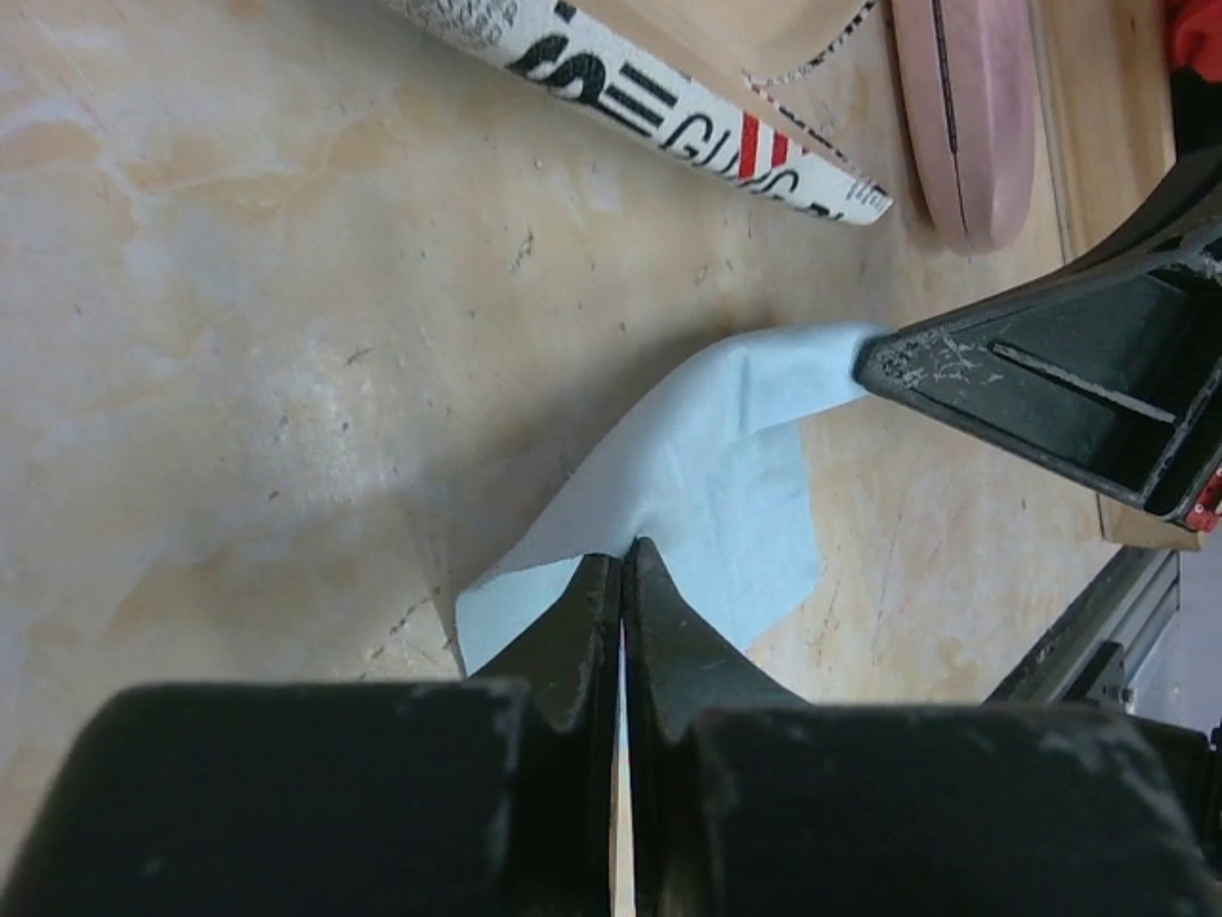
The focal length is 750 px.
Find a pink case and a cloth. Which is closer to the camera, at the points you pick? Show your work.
Pink case: at (965, 48), depth ≈ 25.4 cm
Cloth: at (732, 507), depth ≈ 22.0 cm
Comparison: 22.0 < 25.4
Closer to the camera: cloth
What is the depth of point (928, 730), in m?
0.033
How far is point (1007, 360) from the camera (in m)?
0.200
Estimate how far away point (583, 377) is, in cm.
18.3
